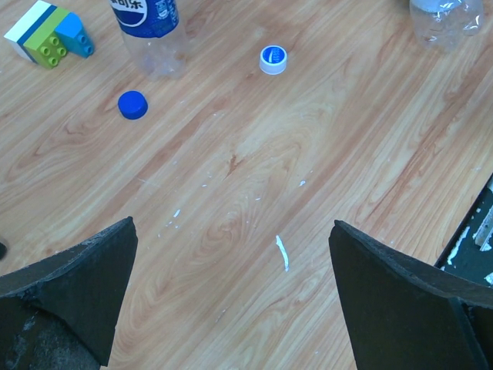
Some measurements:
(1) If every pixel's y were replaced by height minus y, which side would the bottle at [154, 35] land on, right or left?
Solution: Left.
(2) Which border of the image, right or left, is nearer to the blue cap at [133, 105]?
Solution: Left.
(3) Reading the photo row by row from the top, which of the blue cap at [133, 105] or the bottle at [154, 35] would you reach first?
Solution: The bottle.
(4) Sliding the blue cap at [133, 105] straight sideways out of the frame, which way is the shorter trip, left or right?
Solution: Left.
